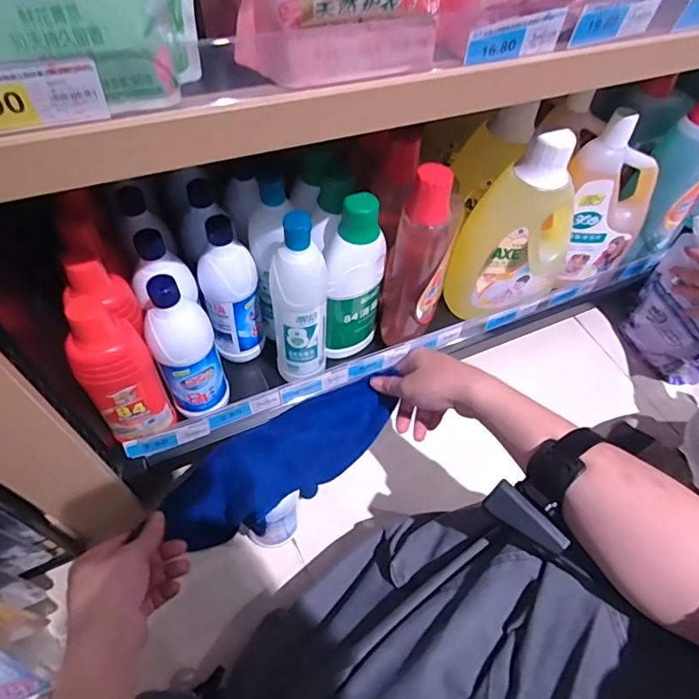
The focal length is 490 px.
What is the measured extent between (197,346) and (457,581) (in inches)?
13.43

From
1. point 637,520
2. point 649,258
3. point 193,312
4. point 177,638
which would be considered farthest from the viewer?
point 649,258

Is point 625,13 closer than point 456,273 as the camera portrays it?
Yes

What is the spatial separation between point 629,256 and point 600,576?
1.879 ft

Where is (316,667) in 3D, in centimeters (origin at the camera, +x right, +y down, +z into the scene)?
(-2.9, 28.9, 45.9)

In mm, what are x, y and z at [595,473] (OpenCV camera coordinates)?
(192, 96, 379)

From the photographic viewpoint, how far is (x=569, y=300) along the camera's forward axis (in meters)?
0.78

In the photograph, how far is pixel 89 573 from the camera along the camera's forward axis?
1.257 feet

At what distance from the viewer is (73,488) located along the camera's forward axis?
499 millimetres

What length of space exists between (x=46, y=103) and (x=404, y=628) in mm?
489

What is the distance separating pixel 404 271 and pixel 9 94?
1.340 feet

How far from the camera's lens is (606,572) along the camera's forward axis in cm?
37.3

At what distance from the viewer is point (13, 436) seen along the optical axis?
40.1 centimetres

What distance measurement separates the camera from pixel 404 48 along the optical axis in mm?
359

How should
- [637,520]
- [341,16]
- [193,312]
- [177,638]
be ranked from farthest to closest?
[177,638]
[193,312]
[637,520]
[341,16]

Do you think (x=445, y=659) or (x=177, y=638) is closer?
(x=445, y=659)

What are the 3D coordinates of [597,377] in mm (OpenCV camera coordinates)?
(435, 47, 844)

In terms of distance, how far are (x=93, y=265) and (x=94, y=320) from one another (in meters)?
0.07

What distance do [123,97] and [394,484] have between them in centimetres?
55.0

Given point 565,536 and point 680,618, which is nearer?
point 680,618

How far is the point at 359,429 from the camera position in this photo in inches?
21.21

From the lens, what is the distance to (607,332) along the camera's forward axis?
85.6 cm

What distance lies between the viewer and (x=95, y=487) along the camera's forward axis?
517 millimetres
